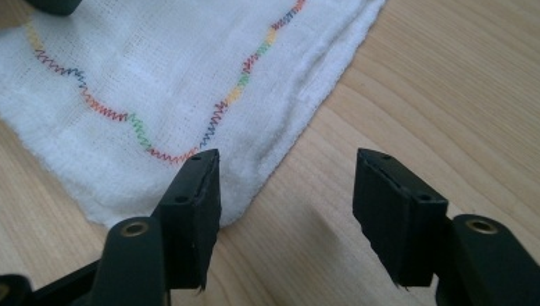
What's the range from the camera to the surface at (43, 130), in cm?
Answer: roughly 9.8 cm
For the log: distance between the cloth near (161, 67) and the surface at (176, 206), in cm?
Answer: roughly 9.0 cm
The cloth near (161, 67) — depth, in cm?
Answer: roughly 13.4 cm
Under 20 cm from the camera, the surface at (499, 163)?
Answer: yes
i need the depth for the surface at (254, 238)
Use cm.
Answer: roughly 11.5 cm
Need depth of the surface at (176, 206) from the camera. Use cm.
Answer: roughly 6.5 cm
